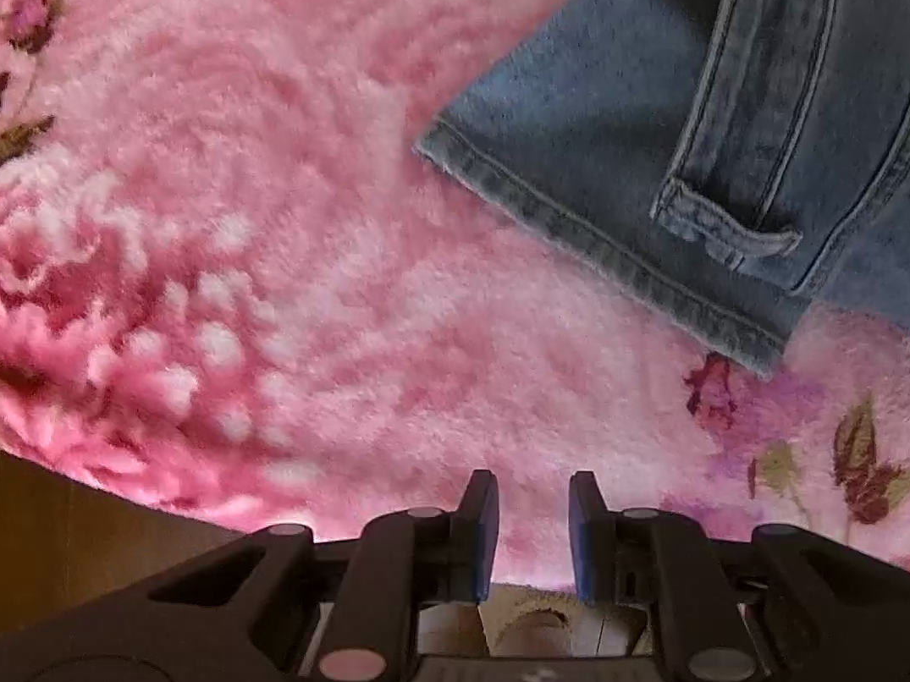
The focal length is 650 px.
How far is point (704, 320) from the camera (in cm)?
24.1
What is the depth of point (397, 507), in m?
0.223
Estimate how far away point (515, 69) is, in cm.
22.6
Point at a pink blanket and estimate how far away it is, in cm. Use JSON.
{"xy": [171, 264], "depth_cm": 21.3}
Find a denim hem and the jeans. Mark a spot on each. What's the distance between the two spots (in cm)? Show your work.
Denim hem: pixel (736, 337), depth ≈ 24.2 cm
Jeans: pixel (815, 92), depth ≈ 18.5 cm
Gap across the image ≈ 8.0 cm
Depth gap = 24.2 − 18.5 = 5.7 cm
Total distance = √(gap across the image² + depth gap²) = √(8.0² + 5.7²) = 9.8 cm
